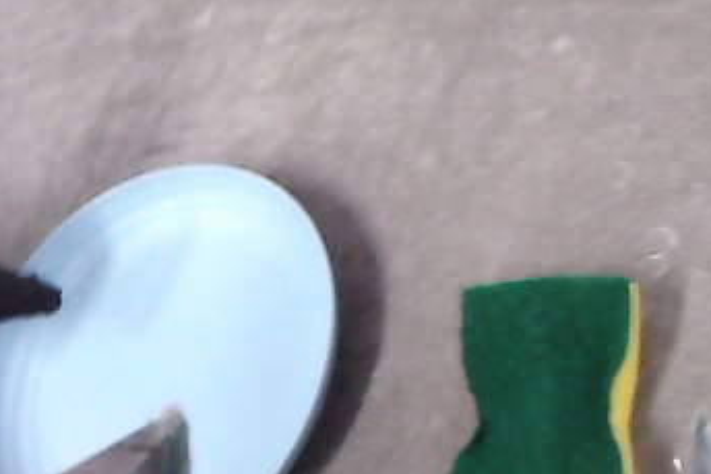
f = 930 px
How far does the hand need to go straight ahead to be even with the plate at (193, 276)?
Still 32.5 centimeters.

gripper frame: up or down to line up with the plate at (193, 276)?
It's down in the gripper's frame.

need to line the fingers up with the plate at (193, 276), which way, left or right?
Left, that's it.

